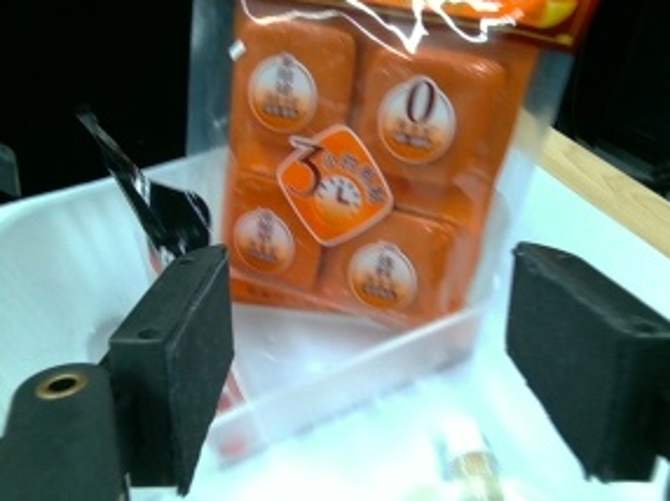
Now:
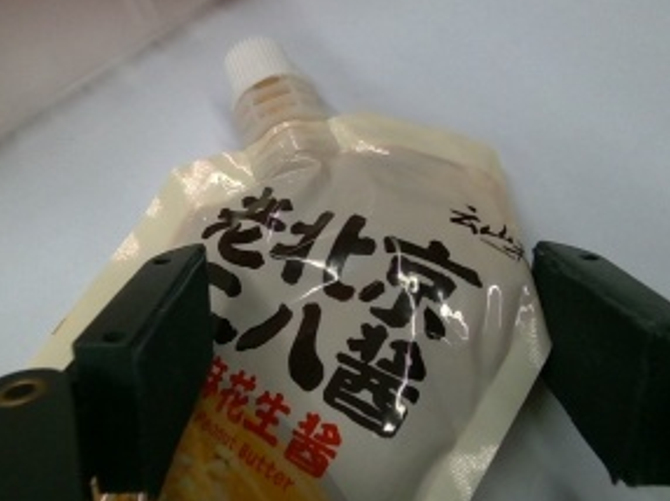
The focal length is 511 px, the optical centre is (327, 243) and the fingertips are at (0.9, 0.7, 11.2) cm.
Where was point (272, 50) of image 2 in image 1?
[476, 432]
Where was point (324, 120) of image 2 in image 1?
[498, 480]
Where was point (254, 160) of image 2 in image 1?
[460, 496]
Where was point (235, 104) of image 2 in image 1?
[452, 457]
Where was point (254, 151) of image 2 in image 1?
[459, 487]
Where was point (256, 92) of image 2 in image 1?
[466, 457]
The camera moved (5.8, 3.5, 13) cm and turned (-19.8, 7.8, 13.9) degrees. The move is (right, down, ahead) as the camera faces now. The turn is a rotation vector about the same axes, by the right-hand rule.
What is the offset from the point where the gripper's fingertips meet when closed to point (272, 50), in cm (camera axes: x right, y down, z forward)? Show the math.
In image 1: (476, 432)
Lens distortion: small
With the camera's turn undone = (476, 432) rotated by (19.8, -7.8, -13.9) degrees = (414, 217)
Shift in y = 217 - 50 = 167 px
Pixels from centre = 217 - 243 = -26 px
Depth = (focal length * move down - pixels from centre * move ahead) / shift = (511 * 3.5 - (-26) * 13) / 167 = (1788.5 - (-338)) / 167 = 2126.5 / 167 = 12.7 cm
Right of the camera = (x - centre x) * depth / focal length = (272 - 327) * 12.7 / 511 = -1.4 cm
Down from the camera = (y - centre y) * depth / focal length = (50 - 243) * 12.7 / 511 = -4.8 cm
From the fingertips = (right, down, depth) - fingertips = (-1.4, -4.8, 12.7) - (0.9, 0.7, 11.2) = (-2.3, -5.5, 1.5) cm
Would closing now pinch that exact spot? no
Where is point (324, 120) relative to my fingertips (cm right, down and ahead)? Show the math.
In image 1: (498, 480)
Lens distortion: small
With the camera's turn undone = (498, 480) rotated by (19.8, -7.8, -13.9) degrees = (439, 252)
Shift in y = 252 - 120 = 132 px
Pixels from centre = 252 - 243 = 9 px
Depth = (focal length * move down - pixels from centre * move ahead) / shift = (511 * 3.5 - 9 * 13) / 132 = (1788.5 - 117) / 132 = 1671.5 / 132 = 12.7 cm
Right of the camera = (x - centre x) * depth / focal length = (324 - 327) * 12.7 / 511 = -0.1 cm
Down from the camera = (y - centre y) * depth / focal length = (120 - 243) * 12.7 / 511 = -3.1 cm
From the fingertips = (right, down, depth) - fingertips = (-0.1, -3.1, 12.7) - (0.9, 0.7, 11.2) = (-1.0, -3.8, 1.5) cm
Would closing now pinch that exact spot? no
